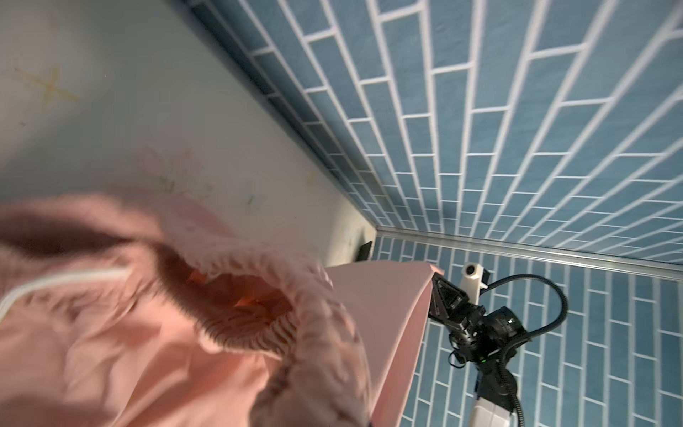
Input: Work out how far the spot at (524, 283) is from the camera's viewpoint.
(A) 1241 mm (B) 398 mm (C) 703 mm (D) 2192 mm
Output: C
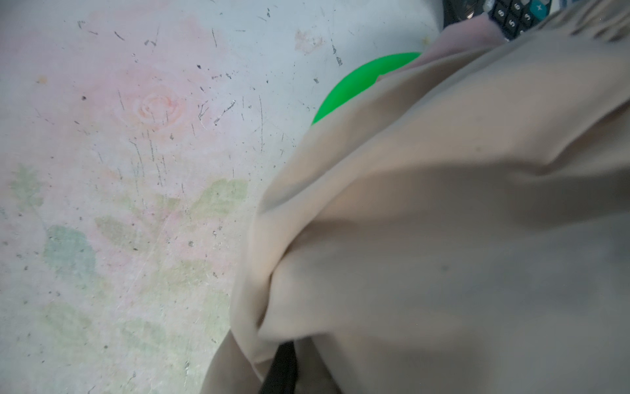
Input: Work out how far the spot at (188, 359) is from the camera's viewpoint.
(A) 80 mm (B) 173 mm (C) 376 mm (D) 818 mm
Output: B
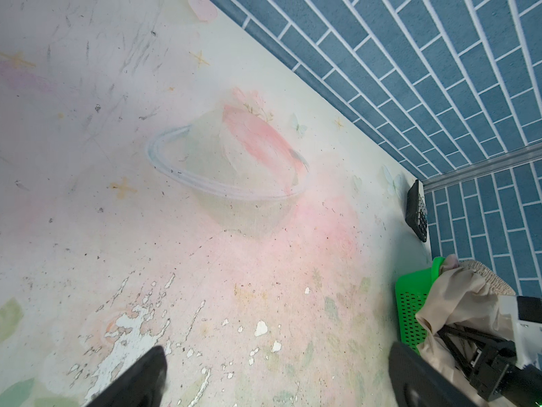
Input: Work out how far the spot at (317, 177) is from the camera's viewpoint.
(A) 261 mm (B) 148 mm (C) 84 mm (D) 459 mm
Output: D
